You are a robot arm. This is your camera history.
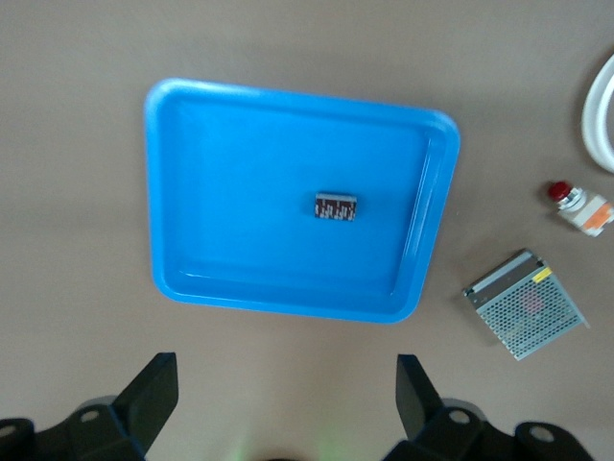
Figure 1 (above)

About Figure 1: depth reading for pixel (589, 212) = 0.43 metres
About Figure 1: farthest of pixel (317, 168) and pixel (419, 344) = Pixel (419, 344)
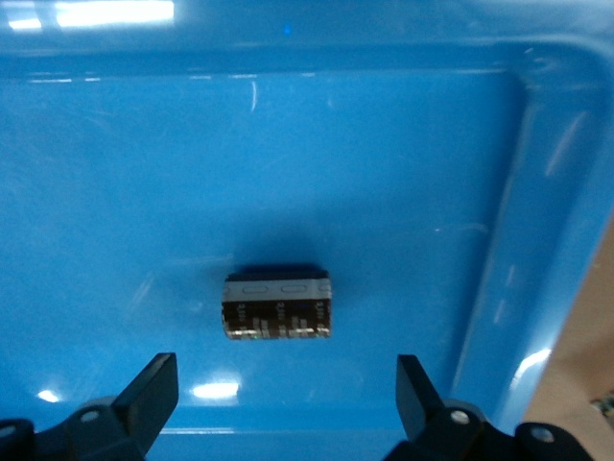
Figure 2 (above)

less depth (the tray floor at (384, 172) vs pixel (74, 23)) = Pixel (74, 23)
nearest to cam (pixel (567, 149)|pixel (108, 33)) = Pixel (108, 33)
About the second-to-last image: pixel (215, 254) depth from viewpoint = 0.48 metres
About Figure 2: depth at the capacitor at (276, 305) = 0.15 metres
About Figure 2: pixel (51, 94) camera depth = 0.13 metres
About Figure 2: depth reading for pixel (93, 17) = 0.10 metres
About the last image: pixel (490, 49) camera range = 0.11 metres
